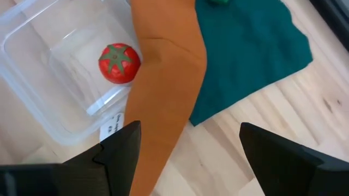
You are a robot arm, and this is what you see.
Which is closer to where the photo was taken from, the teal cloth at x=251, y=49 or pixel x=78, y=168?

pixel x=78, y=168

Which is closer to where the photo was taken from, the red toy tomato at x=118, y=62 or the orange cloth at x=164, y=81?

the orange cloth

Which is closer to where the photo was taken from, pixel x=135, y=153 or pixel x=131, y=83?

pixel x=135, y=153

